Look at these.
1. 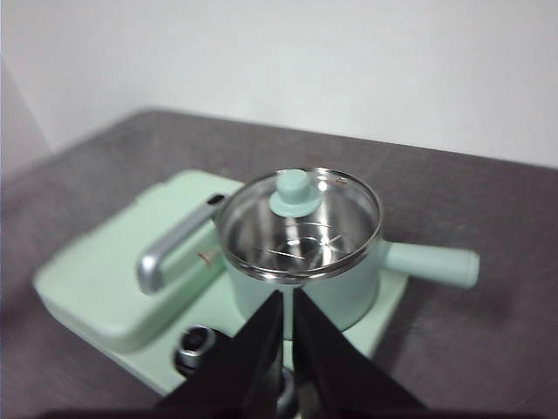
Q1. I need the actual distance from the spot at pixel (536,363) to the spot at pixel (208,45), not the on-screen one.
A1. ~78.9 centimetres

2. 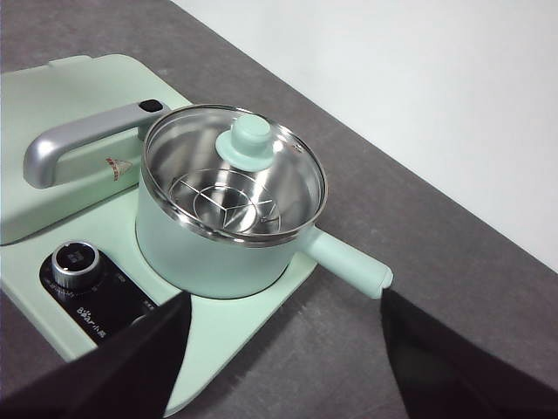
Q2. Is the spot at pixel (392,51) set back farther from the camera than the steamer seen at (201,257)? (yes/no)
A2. Yes.

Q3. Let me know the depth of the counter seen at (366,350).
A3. 41.9 centimetres or so.

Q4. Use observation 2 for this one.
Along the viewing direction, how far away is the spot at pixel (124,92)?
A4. The camera is 42.8 centimetres from the spot at pixel (124,92).

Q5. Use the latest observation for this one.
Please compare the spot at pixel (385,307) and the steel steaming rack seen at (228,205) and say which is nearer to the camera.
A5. The spot at pixel (385,307) is the nearer one.

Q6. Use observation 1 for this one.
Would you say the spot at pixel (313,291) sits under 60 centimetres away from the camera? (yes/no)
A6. Yes.

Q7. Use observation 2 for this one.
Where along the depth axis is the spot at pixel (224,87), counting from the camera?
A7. Approximately 66.7 centimetres.

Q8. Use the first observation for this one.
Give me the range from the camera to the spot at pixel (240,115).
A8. Close to 90.5 centimetres.

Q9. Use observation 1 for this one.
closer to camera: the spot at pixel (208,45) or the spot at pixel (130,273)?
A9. The closer one is the spot at pixel (130,273).

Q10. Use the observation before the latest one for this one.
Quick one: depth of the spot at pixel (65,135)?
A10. I'd estimate 130.3 centimetres.

